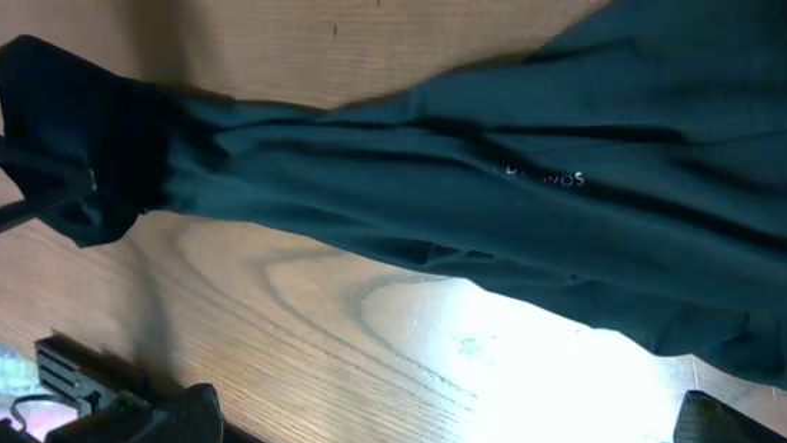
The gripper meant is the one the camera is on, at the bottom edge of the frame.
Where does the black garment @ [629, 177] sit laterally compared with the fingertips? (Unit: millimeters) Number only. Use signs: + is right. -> 87
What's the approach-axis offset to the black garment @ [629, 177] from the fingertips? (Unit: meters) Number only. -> 0.150
